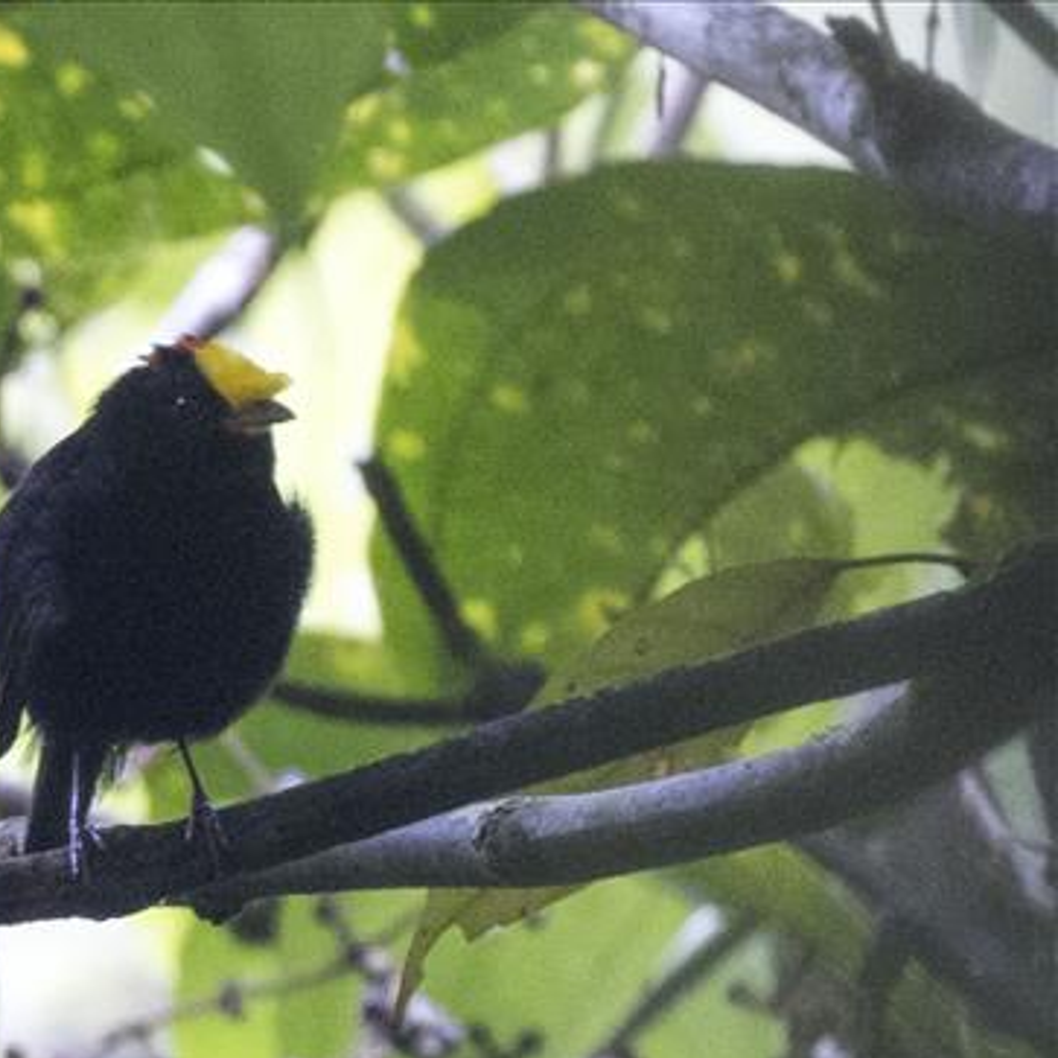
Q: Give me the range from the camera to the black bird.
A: About 0.61 m
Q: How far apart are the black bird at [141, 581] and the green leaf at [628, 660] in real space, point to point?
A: About 0.12 m
